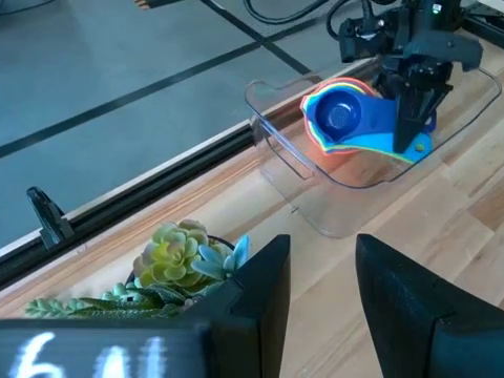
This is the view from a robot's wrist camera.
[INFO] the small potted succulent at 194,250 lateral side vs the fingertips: left
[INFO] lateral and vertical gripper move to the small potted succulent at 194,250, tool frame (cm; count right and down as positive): -9, 8
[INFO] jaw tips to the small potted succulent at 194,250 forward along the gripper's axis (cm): 13
